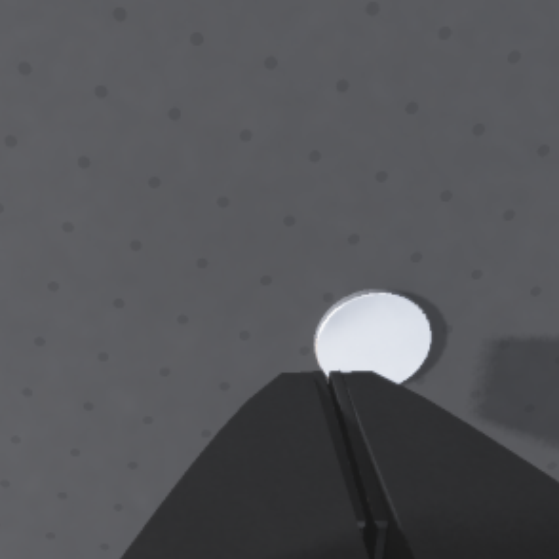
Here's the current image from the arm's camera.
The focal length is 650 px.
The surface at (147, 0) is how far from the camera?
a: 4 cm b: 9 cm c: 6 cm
b
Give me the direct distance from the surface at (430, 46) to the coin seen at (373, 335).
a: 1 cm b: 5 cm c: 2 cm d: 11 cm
b
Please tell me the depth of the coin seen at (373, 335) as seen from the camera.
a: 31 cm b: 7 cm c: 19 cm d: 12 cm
d
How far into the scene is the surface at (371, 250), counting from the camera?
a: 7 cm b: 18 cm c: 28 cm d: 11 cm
d
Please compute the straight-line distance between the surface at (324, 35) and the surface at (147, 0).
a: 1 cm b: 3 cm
b
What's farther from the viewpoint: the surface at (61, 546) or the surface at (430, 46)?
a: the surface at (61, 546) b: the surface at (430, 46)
a
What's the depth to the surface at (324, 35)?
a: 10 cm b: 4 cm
a
